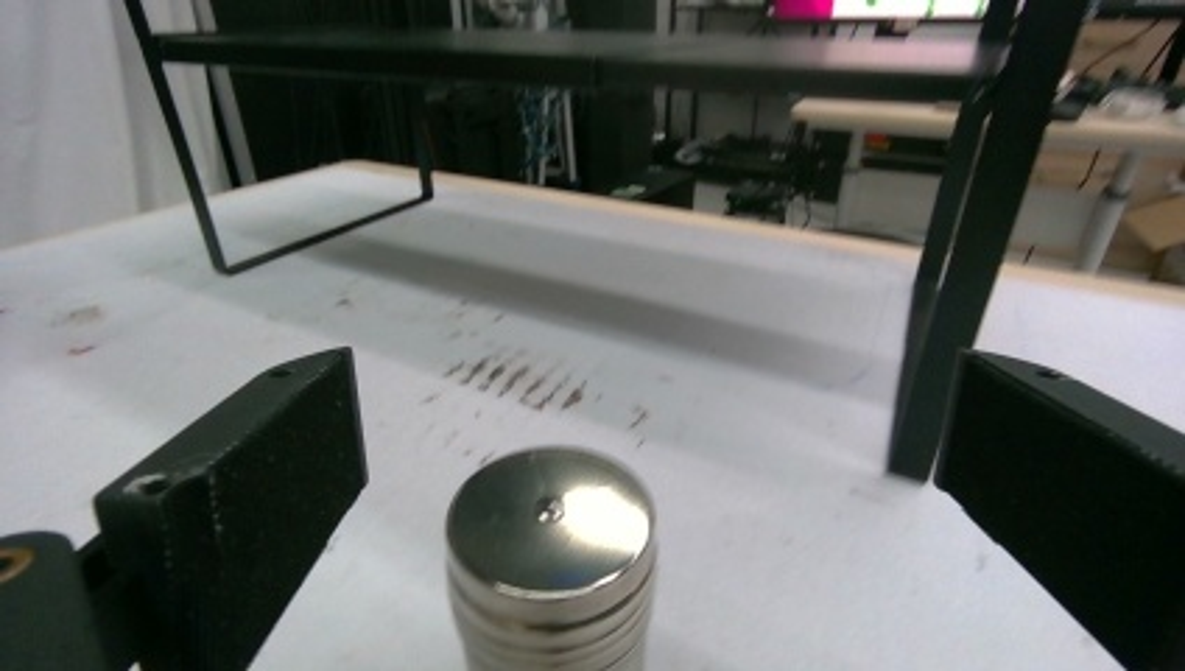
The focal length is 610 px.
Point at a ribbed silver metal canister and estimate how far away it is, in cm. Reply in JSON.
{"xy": [554, 552], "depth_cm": 10.9}
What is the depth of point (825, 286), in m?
0.398
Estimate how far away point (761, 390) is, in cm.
29.3
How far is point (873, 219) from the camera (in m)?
1.695
